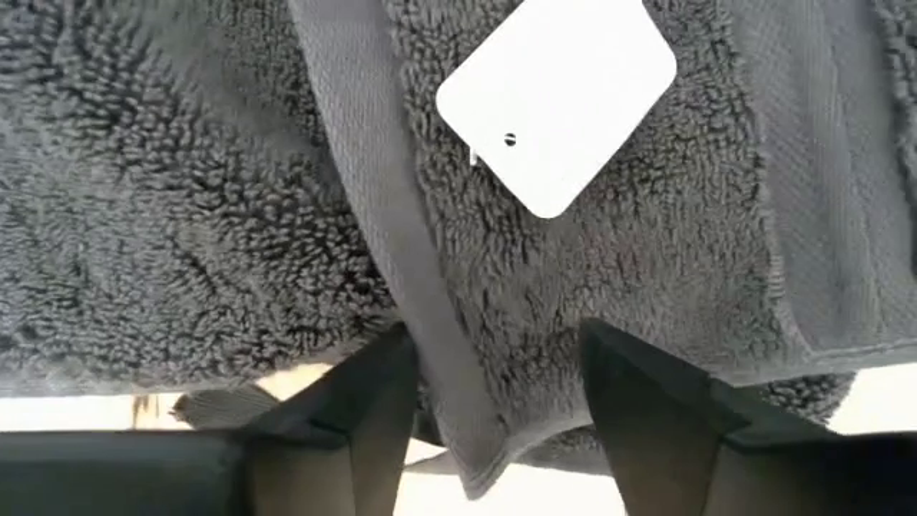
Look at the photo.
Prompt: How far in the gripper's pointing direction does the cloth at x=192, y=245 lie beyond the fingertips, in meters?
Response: roughly 0.019 meters

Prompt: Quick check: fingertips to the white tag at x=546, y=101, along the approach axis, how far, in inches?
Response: roughly 1.0 inches

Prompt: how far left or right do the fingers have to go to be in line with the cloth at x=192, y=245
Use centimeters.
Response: left by 8.1 centimeters

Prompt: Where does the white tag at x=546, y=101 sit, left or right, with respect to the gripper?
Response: right

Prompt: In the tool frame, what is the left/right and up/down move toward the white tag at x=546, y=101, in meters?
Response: right by 0.011 meters, up by 0.054 meters

